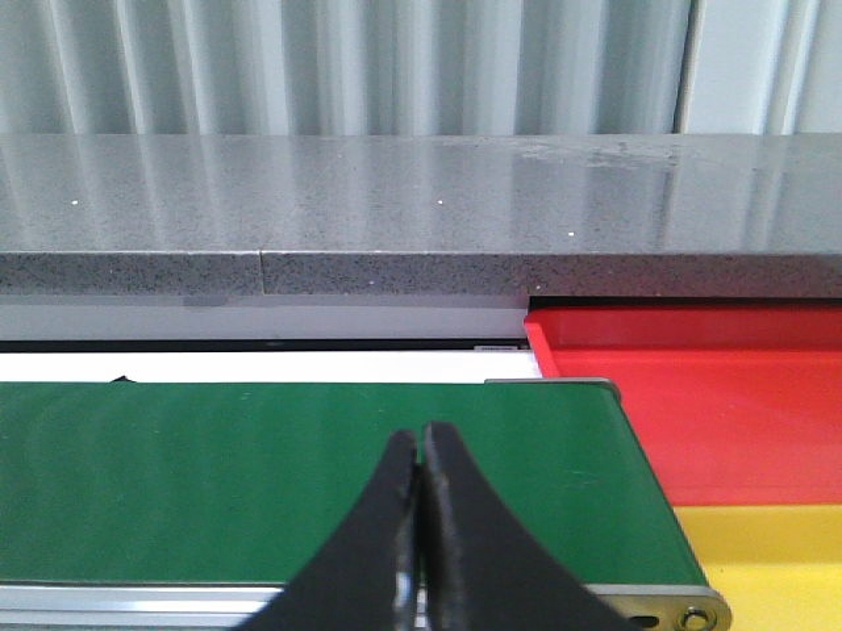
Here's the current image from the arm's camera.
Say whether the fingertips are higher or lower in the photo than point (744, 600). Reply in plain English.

In the photo, the fingertips appear higher than point (744, 600).

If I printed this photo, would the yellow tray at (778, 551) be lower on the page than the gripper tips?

Yes.

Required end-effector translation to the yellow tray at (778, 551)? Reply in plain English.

Move the gripper 18.2 cm to the right, 16.5 cm down and 16.5 cm forward.

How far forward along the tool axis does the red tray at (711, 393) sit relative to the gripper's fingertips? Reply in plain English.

About 33.0 cm along the axis.

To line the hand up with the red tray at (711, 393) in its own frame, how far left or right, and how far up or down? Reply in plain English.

The in-plane displacement from the gripper axis to the red tray at (711, 393) amounts to 21.9 cm to the right and 16.5 cm down.

